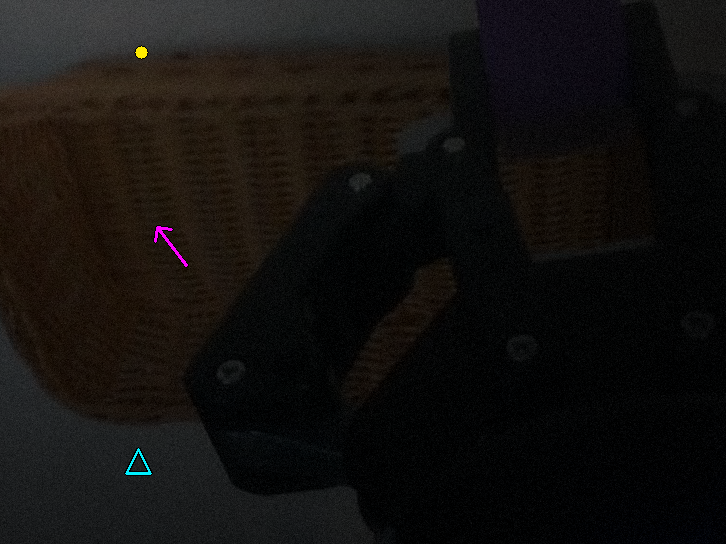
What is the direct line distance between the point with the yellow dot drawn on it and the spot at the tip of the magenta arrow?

Approx. 8.5 centimeters

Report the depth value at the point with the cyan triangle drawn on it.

Approx. 66.7 centimeters

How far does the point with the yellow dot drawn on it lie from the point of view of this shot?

Approx. 49.0 centimeters

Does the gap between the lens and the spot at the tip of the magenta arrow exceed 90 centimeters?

Nope

